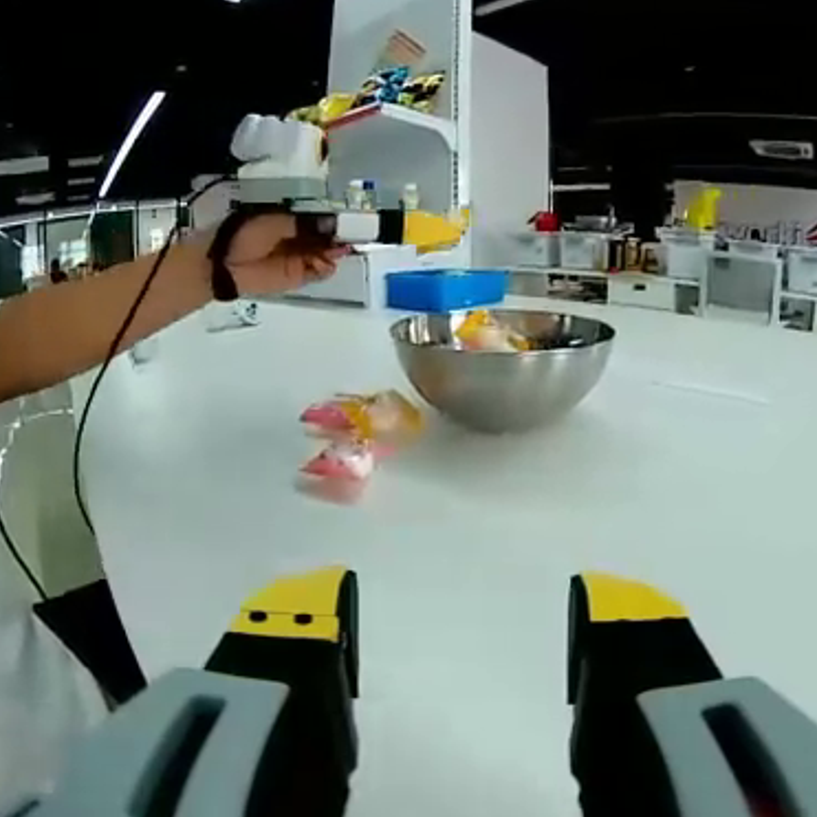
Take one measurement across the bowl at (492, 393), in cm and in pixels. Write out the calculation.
True size ≈ 15.6 cm
Edge pixels: (406, 372), (602, 372)
Size in pixels = 602 − 406 = 196 px
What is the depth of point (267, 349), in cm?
72.8
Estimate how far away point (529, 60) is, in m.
3.312
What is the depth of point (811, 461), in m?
0.314
